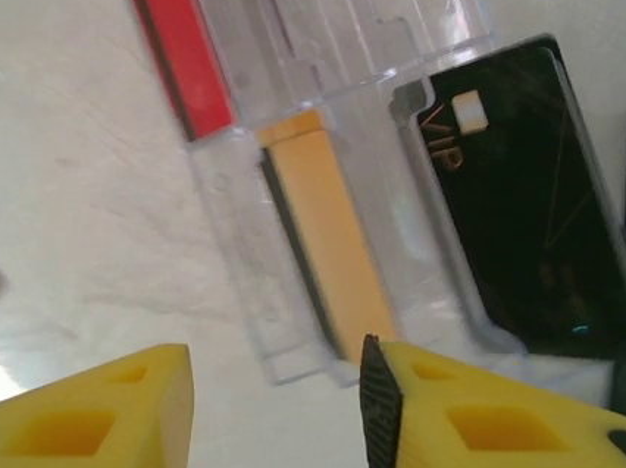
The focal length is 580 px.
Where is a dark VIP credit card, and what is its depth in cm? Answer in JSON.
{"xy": [504, 138], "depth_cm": 15.4}
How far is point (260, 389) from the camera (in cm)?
25.5
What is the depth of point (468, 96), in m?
0.16
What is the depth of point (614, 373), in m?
0.26
